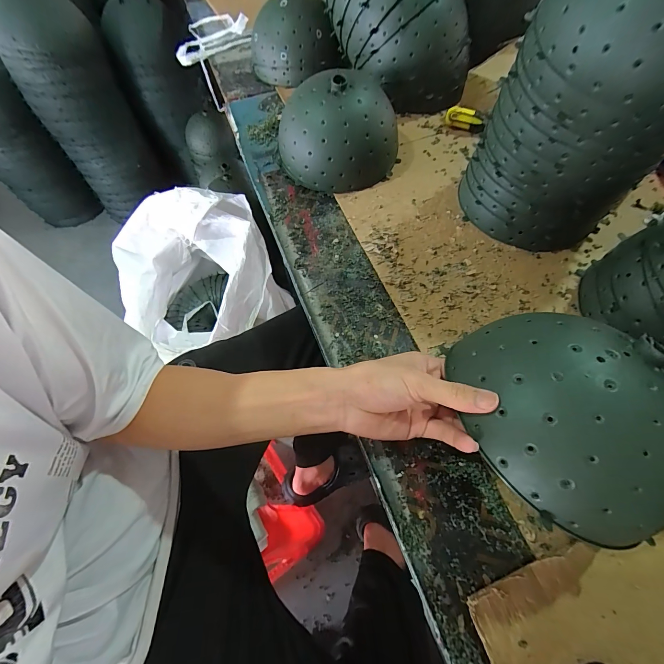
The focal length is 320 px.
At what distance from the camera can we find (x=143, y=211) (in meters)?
0.994

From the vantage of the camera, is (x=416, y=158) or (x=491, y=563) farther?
(x=416, y=158)

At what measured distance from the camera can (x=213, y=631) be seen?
1.209 ft

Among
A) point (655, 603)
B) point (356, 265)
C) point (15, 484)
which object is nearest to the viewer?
point (15, 484)

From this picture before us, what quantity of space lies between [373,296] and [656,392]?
0.988 ft

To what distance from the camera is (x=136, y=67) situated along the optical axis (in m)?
1.337

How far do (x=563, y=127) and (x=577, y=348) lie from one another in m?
0.257

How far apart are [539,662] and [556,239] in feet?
1.551

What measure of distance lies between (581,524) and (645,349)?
0.136 m

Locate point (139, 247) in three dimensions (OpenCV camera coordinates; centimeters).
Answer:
(-63.2, -27.6, 106.8)

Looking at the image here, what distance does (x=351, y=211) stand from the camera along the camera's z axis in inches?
20.91

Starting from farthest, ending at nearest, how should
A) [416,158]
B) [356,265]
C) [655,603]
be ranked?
[416,158] > [356,265] > [655,603]

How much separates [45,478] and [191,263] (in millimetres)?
1023

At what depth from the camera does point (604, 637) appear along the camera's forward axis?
282 millimetres

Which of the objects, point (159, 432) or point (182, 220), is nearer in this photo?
point (159, 432)

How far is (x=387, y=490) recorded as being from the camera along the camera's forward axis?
34.3 cm

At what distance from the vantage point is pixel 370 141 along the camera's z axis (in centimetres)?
50.1

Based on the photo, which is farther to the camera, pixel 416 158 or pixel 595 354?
pixel 416 158

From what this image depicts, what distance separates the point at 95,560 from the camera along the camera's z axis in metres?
0.325

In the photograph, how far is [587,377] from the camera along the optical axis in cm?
22.6

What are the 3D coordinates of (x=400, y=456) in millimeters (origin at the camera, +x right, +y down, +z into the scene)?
(75, 137, 357)

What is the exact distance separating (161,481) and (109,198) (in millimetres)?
1654

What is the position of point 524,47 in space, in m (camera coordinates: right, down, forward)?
(0.209, -0.308, 0.352)
